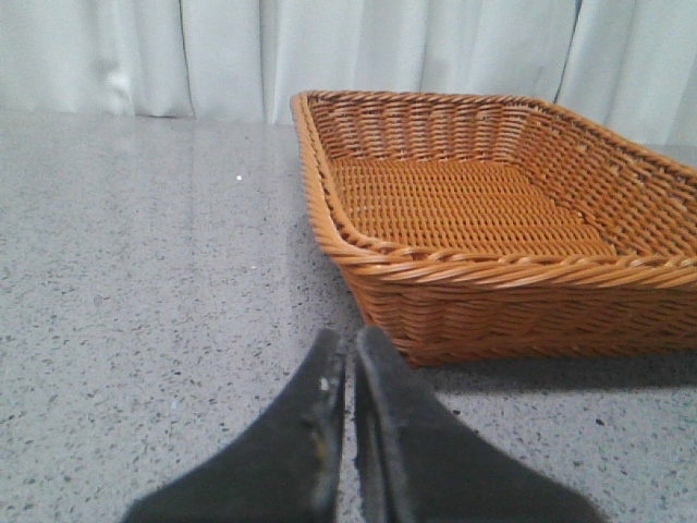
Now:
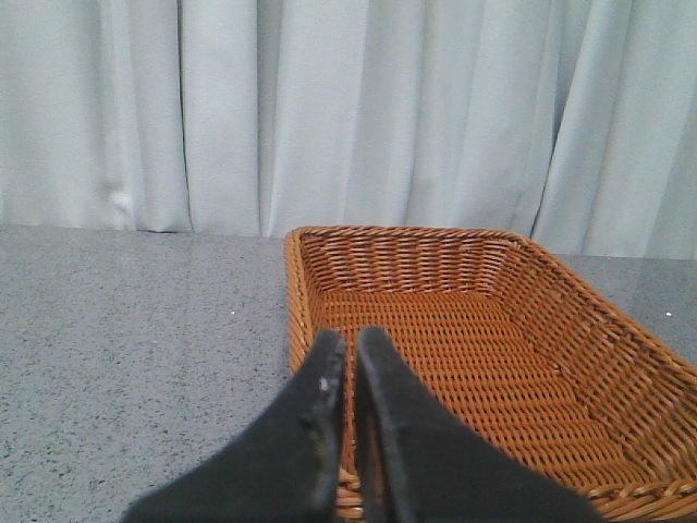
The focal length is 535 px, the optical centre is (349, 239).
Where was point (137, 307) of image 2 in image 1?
[139, 173]
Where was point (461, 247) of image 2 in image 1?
[478, 114]
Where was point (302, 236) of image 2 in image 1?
[309, 99]
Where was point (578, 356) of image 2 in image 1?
[605, 201]
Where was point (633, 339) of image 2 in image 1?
[666, 171]
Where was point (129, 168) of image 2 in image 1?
[123, 43]
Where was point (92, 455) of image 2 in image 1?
[97, 281]
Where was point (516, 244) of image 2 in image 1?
[537, 108]
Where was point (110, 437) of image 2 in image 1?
[116, 268]
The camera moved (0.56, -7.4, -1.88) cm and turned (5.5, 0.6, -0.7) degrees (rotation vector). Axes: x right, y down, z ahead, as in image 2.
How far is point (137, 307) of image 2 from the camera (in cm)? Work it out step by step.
In image 1: (139, 173)
Lens distortion: small
With the camera's turn undone = (139, 173) rotated by (-5.5, -0.6, 0.7) degrees = (135, 222)
Shift in y = 222 - 307 = -85 px
Pixels from centre = 222 - 239 = -17 px
Depth = (focal length * move down - pixels from centre * move ahead) / shift = (535 * (-7.4) - (-17) * (-1.88)) / (-85) = (-3959 - 31.96) / (-85) = -3990.96 / (-85) = 47.0 cm
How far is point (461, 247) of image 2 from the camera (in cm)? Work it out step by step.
In image 1: (478, 114)
Lens distortion: small
With the camera's turn undone = (478, 114) rotated by (-5.5, -0.6, 0.7) degrees = (471, 169)
Shift in y = 169 - 247 = -78 px
Pixels from centre = 169 - 239 = -70 px
Depth = (focal length * move down - pixels from centre * move ahead) / shift = (535 * (-7.4) - (-70) * (-1.88)) / (-78) = (-3959 - 131.6) / (-78) = -4090.6 / (-78) = 52.4 cm
